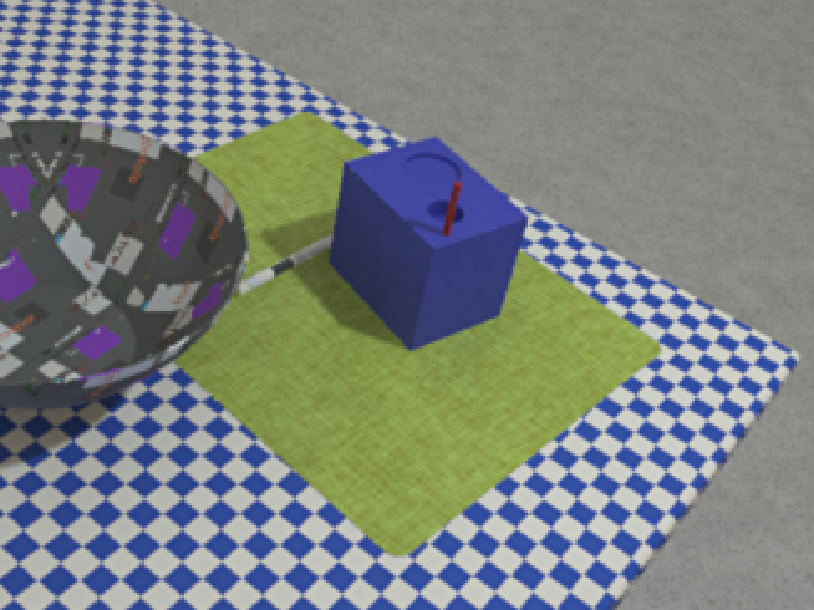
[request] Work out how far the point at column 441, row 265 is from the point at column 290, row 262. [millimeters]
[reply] 117
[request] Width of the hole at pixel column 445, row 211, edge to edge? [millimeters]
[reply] 21
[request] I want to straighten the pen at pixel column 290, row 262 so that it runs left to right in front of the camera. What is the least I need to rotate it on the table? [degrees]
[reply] 48
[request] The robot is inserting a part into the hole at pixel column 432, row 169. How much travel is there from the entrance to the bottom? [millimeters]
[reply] 4
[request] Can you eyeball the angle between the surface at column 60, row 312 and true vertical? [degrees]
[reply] 90
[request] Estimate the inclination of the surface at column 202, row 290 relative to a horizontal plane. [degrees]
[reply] 53
